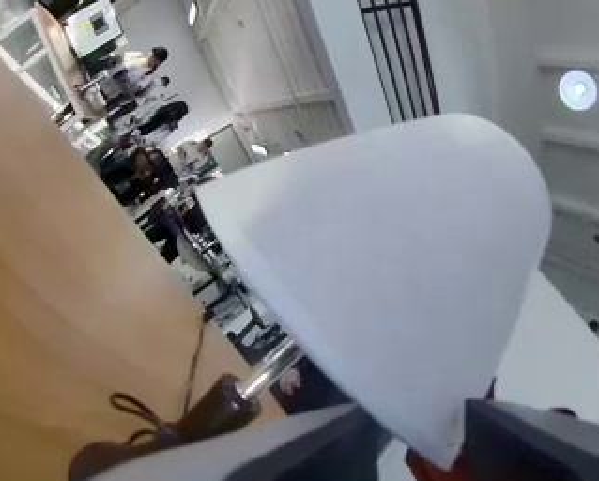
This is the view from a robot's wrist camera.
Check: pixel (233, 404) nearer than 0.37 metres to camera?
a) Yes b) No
a
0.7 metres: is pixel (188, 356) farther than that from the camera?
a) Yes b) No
b
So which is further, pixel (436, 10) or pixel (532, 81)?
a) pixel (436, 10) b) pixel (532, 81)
b
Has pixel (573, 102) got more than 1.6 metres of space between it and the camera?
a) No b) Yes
b
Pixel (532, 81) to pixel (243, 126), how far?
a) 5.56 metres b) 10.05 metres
a
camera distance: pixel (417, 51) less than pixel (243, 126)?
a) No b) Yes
b
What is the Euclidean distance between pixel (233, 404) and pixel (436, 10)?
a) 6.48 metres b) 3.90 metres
b
